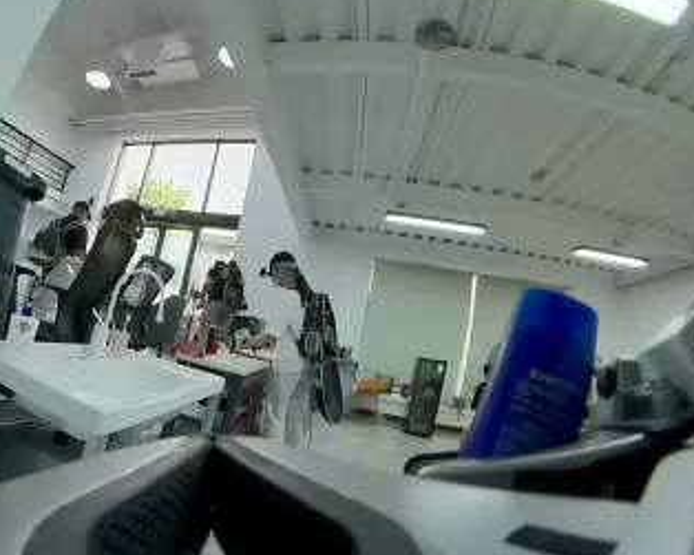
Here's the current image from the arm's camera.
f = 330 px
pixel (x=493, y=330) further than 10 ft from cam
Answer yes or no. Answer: yes
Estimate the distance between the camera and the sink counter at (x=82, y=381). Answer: 2.3 ft
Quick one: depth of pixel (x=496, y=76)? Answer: 6.7 ft
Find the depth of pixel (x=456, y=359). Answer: 18.8 ft
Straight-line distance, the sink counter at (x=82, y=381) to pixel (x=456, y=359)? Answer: 18.7 ft
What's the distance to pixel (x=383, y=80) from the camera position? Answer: 8.0 ft
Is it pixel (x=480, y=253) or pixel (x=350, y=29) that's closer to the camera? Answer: pixel (x=350, y=29)
